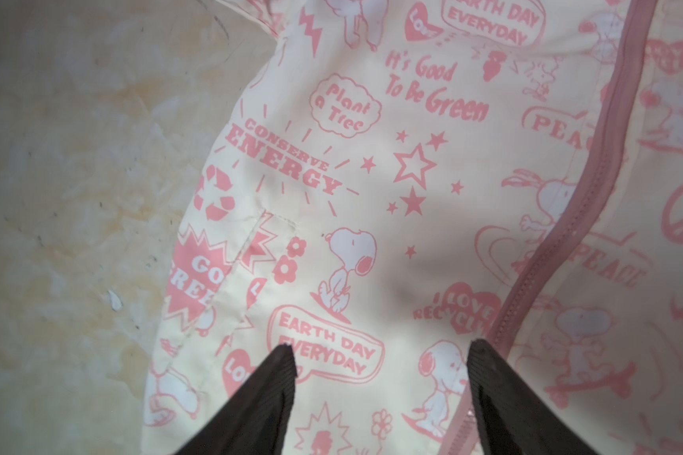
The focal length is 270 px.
- Should the arm shift up or down, in the image from its camera, to be aimed at the pink zipper located at 604,177? Use a full sentence.
- For pointing at the pink zipper located at 604,177, the required shift in the wrist image is up.
- Identify whether the pink zipper located at 604,177 is left or right of the gripper in the image. Use a full sentence.
- Relative to my fingers, the pink zipper located at 604,177 is on my right.
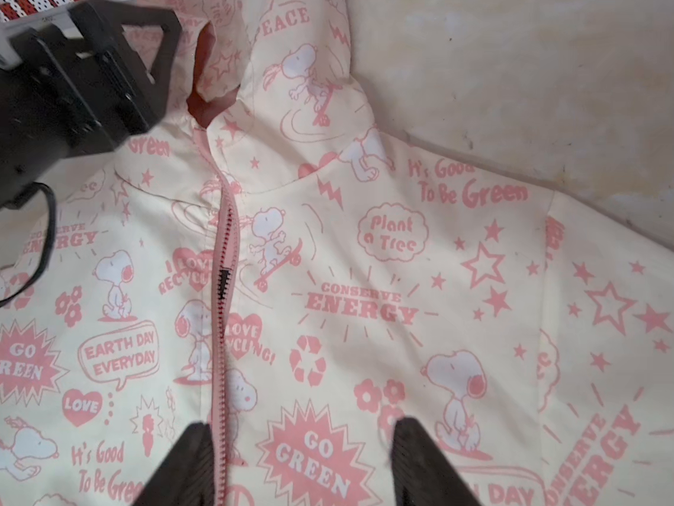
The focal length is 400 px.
- Identify whether the zipper located at 223,310 is left or right of the gripper in the image. Use a full sentence.
- Relative to my fingers, the zipper located at 223,310 is on my left.
